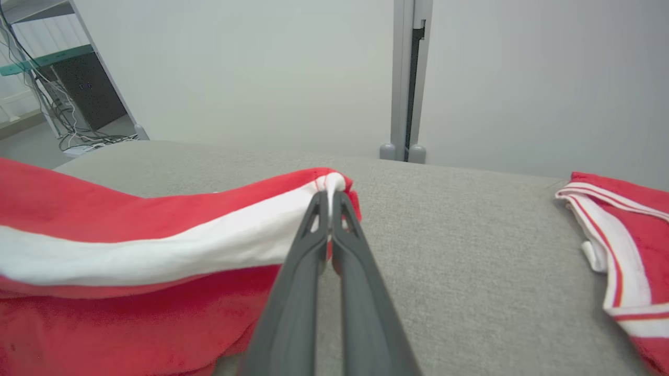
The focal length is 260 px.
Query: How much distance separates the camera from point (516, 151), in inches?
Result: Around 21.2 inches
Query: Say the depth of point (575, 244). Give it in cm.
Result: Around 20.5 centimeters
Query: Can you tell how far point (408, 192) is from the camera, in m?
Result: Around 0.281 meters
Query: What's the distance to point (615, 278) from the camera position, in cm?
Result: Around 15.8 centimeters
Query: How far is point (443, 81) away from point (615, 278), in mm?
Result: Around 448 millimeters
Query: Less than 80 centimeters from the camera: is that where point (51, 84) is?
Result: No
